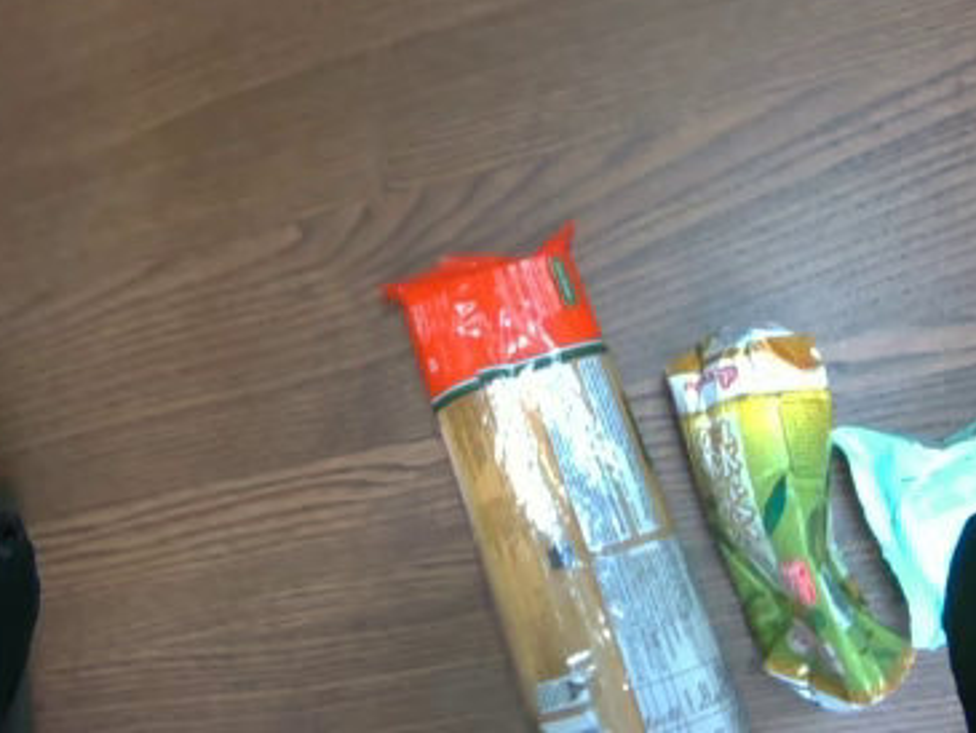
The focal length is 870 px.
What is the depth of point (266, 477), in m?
0.42
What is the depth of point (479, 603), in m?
0.38
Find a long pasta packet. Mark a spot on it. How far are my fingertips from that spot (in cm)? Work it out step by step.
Where the fingertips would meet: pixel (468, 561), depth ≈ 9.5 cm
Long pasta packet: pixel (608, 627), depth ≈ 33.3 cm
Forward = object depth - fingertip depth = 33.3 - 9.5 = 23.8 cm
Right of the fingertips ≈ 5.1 cm
Down from the fingertips ≈ 11.0 cm
Total distance = √(forward² + right² + down²) = √(23.8² + 5.1² + 11.0²) = 26.7 cm
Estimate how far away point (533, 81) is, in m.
0.45
